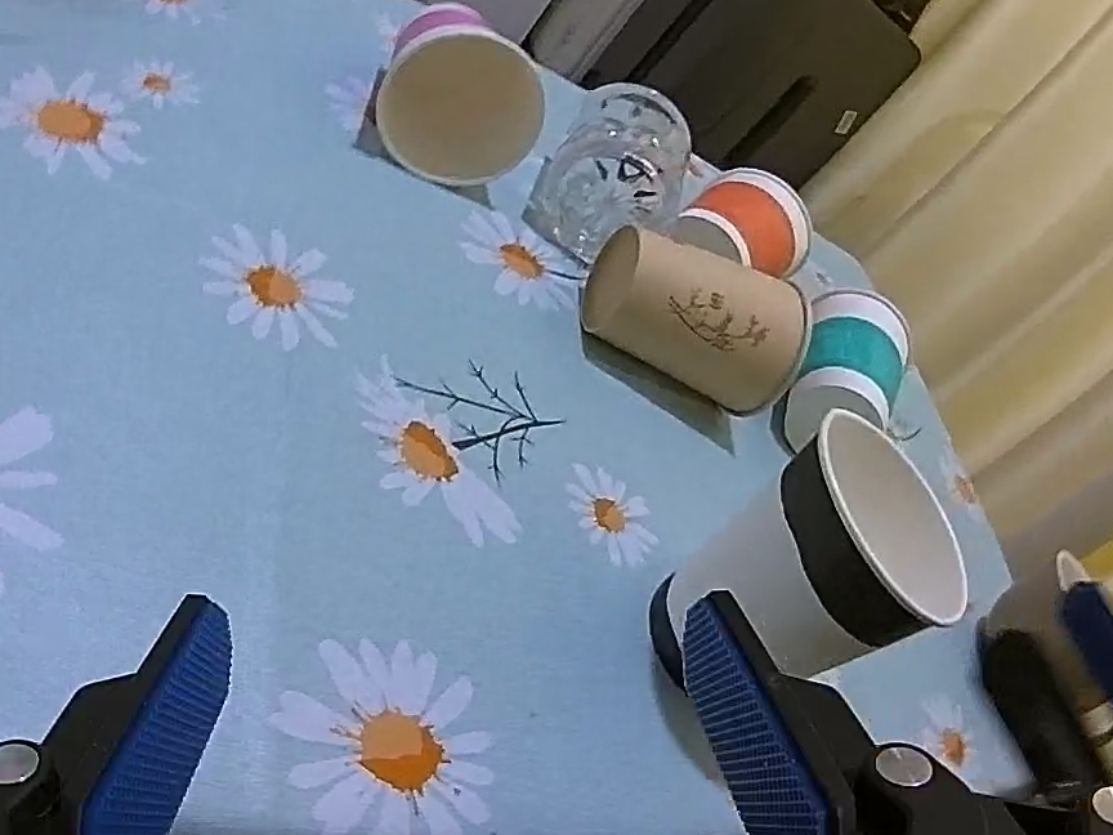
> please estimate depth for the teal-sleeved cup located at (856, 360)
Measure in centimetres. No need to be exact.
The depth is 37 cm.
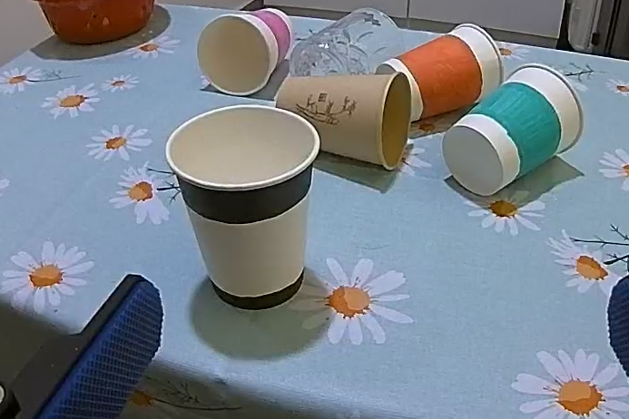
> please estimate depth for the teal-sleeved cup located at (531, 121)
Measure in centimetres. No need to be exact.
The depth is 37 cm.
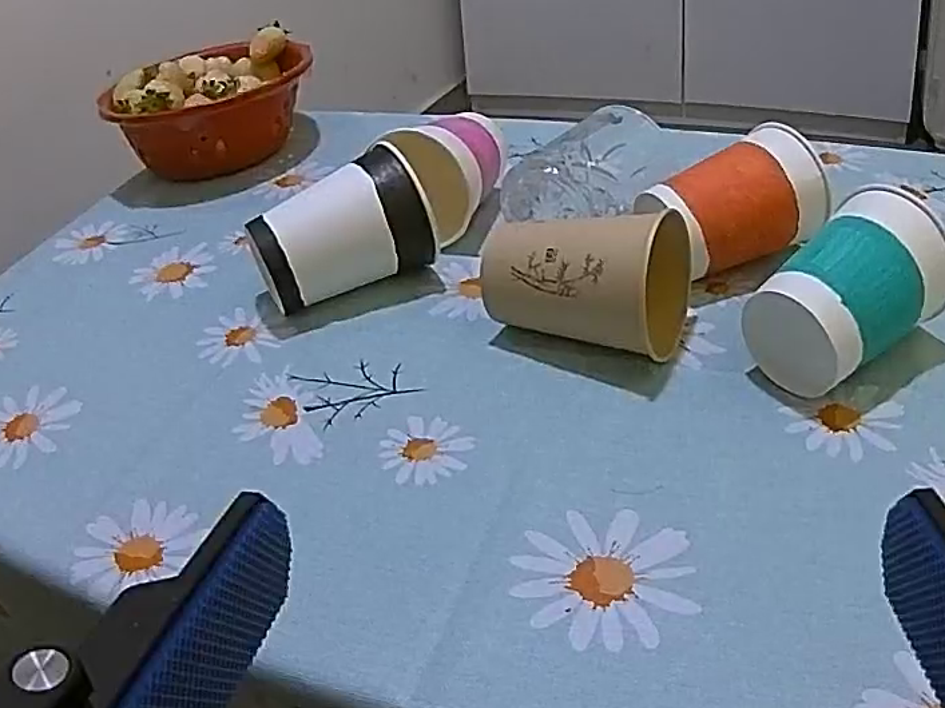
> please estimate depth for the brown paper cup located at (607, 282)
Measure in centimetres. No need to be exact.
The depth is 36 cm.
